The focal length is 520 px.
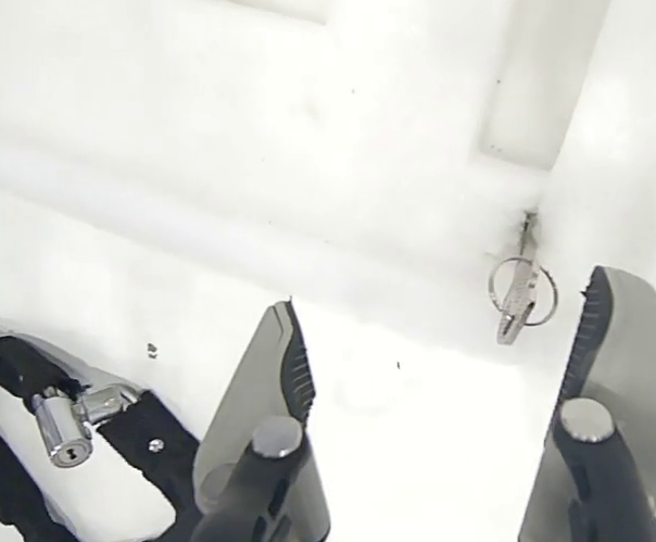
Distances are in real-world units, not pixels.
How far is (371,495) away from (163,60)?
207 millimetres

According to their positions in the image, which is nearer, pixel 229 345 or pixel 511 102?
pixel 511 102

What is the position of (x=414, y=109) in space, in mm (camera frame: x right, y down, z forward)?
(24, -46, 149)

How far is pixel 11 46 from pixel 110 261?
101 mm

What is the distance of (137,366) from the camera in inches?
11.66

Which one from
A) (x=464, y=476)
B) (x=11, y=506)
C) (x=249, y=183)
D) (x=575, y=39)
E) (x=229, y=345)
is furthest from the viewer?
(x=11, y=506)

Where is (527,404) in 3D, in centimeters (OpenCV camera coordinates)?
(7.9, 5.4, 19.9)

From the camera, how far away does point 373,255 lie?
0.170 meters

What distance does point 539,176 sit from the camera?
13.8 cm

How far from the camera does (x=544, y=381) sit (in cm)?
19.1

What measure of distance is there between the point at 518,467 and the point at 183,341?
171mm

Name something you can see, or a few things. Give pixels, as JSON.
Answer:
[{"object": "key", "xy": [517, 289]}]

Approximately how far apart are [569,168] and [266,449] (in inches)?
4.08

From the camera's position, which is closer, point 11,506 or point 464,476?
point 464,476

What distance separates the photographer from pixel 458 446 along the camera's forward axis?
222 mm

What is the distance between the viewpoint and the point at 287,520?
7.8 centimetres

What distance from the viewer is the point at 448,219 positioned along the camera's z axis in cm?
15.4

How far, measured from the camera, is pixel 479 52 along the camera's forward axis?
136 mm
